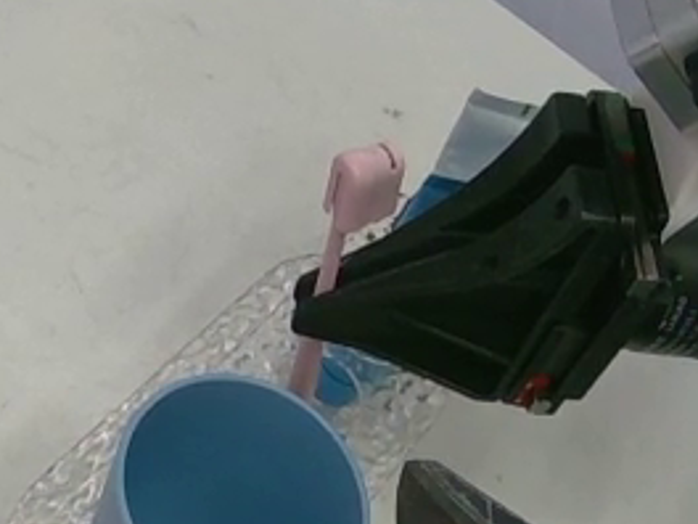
**Question:** Depth estimate for the surface at (59, 152), please. I need it in inches.
**Answer:** 21.5 inches.

**Question:** Depth estimate for the toothpaste at (429, 202), please. I need it in inches.
**Answer:** 16.3 inches.

**Question:** Depth estimate for the surface at (519, 498), please. I need it in inches.
**Answer:** 21.6 inches.

